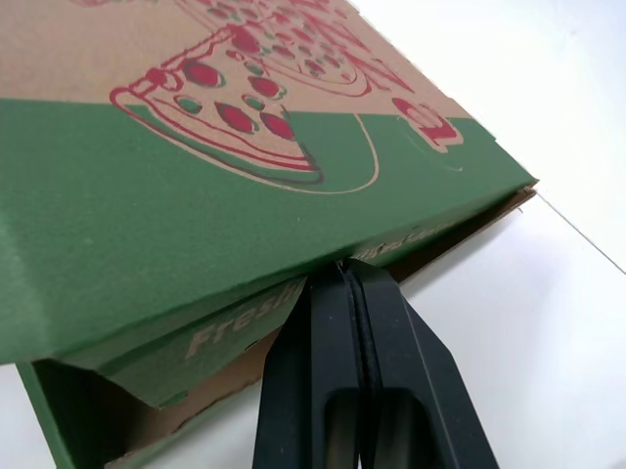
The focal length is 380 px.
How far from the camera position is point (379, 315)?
0.230 feet

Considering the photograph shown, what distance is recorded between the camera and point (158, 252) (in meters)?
0.062

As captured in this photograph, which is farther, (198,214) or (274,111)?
(274,111)

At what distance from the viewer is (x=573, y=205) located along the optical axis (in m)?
0.255

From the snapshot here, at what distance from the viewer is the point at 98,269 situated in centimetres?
5.7

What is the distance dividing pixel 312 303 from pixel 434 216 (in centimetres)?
6.1

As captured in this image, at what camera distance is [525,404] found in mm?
181

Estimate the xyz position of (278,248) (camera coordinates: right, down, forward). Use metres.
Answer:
(-0.007, 0.002, 0.074)

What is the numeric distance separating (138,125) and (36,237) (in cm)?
3.2

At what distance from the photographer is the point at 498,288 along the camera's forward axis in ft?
0.693

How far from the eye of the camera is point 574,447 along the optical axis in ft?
0.573

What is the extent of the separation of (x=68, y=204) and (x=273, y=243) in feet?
0.113

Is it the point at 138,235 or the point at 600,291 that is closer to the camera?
the point at 138,235

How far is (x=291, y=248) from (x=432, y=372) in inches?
1.32

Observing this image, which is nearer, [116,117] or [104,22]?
[116,117]

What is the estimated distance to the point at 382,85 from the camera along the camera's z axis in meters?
0.167

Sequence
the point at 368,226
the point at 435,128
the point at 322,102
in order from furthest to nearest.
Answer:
the point at 435,128, the point at 322,102, the point at 368,226

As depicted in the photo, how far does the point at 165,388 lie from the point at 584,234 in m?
0.260

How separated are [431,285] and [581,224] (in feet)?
0.410

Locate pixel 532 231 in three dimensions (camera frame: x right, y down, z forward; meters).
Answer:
(0.135, -0.003, 0.237)

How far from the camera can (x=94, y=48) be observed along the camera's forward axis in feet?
0.292

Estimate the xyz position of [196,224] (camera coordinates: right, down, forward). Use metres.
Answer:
(-0.021, -0.002, 0.068)

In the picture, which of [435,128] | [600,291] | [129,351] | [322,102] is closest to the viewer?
[129,351]
